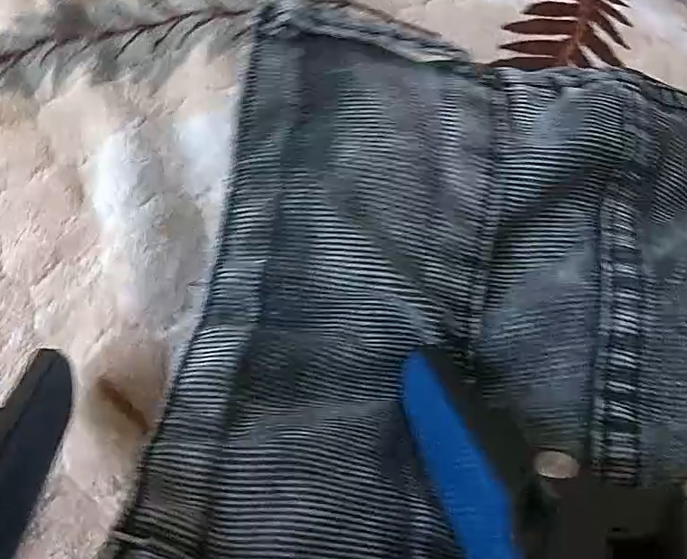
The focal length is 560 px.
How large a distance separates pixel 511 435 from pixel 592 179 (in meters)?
0.075

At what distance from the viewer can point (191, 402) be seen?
0.101m

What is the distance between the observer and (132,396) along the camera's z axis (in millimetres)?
121

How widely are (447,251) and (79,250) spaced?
0.095 m

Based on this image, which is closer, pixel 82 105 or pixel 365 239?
pixel 365 239

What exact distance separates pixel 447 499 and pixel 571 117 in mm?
98

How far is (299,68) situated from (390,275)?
5.6 centimetres

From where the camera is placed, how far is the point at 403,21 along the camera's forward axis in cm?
19.9

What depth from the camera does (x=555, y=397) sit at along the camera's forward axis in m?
0.107

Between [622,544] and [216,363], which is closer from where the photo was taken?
[622,544]

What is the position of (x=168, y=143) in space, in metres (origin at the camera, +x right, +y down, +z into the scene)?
(-0.052, -0.041, 0.158)

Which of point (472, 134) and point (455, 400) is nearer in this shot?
point (455, 400)

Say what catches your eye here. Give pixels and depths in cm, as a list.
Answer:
- leaf-print quilt (21, 170): 14.8 cm

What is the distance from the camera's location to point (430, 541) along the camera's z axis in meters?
0.090

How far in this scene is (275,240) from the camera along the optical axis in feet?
0.382

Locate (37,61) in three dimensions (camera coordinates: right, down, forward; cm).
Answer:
(-11.2, -8.0, 17.2)

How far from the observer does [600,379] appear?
106 millimetres

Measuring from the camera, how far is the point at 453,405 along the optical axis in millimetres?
90
